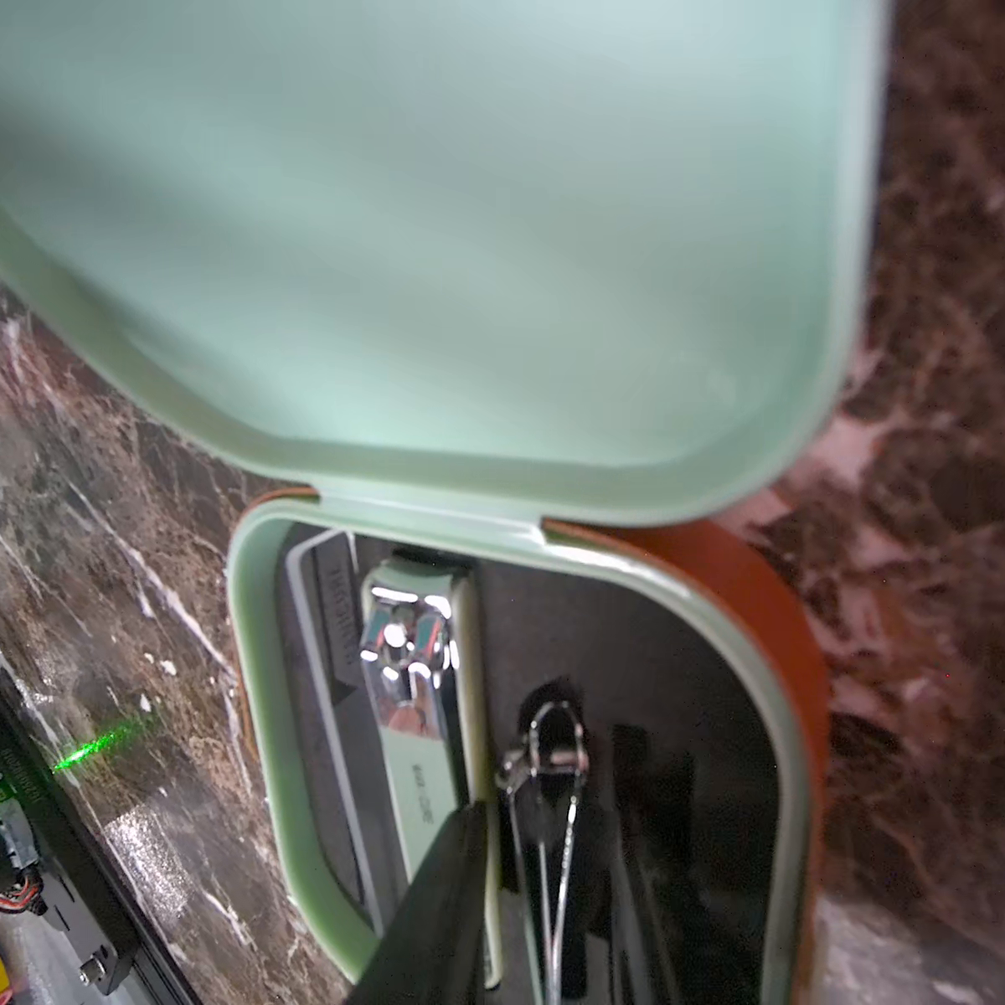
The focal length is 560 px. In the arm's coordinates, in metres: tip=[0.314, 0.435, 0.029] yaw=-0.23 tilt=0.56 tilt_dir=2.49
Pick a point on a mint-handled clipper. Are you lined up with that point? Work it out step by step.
Mint-handled clipper: pixel (417, 722)
Spot straight below the gripper: (545, 837)
Error right in the image: about -0.018 m
Error up in the image: about 0.020 m
Image right, in the arm's axes = (cos(yaw), sin(yaw)) = (cos(-0.23), sin(-0.23)) = (0.974, -0.228)
Image up, in the arm's axes = (-sin(yaw), cos(yaw)) = (0.228, 0.974)
Move = error right * image right + error up * image up = -0.018 * (0.974, -0.228) + 0.020 * (0.228, 0.974) = (-0.013, 0.024) m
New position = tip + move = (0.314, 0.435) + (-0.013, 0.024) = (0.301, 0.459) m
Length of the move = sqrt((-0.013)^2 + 0.024^2) = 0.027 m
Lined up (within 0.02 m)? 0.027 >= 0.02, so no
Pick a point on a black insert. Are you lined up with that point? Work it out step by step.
Black insert: pixel (614, 626)
Spot straight below the gripper: (545, 837)
Error right in the image: about 0.011 m
Error up in the image: about 0.039 m
Image right, in the arm's axes = (cos(yaw), sin(yaw)) = (cos(-0.23), sin(-0.23)) = (0.974, -0.228)
Image up, in the arm's axes = (-sin(yaw), cos(yaw)) = (0.228, 0.974)
Move = error right * image right + error up * image up = 0.011 * (0.974, -0.228) + 0.039 * (0.228, 0.974) = (0.020, 0.035) m
New position = tip + move = (0.314, 0.435) + (0.020, 0.035) = (0.334, 0.470) m
Length of the move = sqrt(0.020^2 + 0.035^2) = 0.040 m
Lined up (within 0.02 m)? 0.040 >= 0.02, so no
